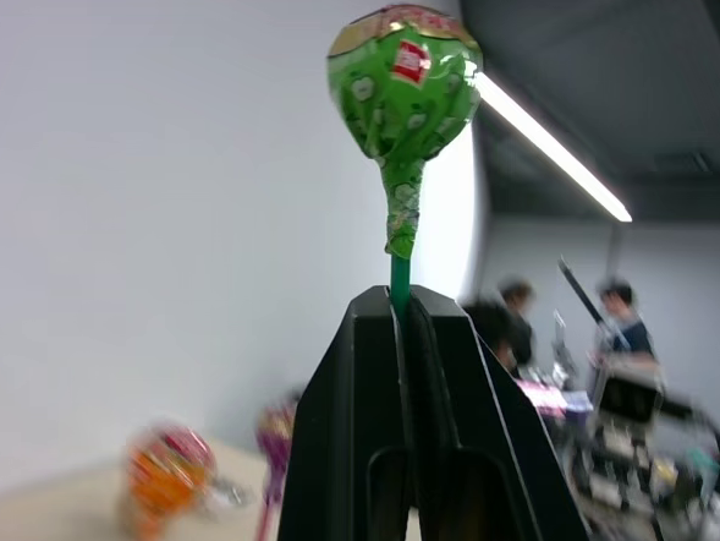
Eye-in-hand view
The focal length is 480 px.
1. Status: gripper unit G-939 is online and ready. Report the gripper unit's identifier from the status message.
G-939
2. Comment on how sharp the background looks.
Blurry and out of focus
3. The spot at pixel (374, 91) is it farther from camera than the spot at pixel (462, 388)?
yes
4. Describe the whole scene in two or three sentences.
A dark gripper holds a lollipop in a shiny green wrapper upright by its green stick. Behind it, an orange wrapped item and a purple one are blurred near a pale surface and a white wall. On the right, people and equipment are visible in a room with a dark ceiling and a bright strip light.
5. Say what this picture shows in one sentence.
A black gripper is holding up a green-wrapped lollipop in a room with people and equipment in the background.
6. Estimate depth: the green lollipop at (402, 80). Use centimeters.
That's 9.6 centimeters.
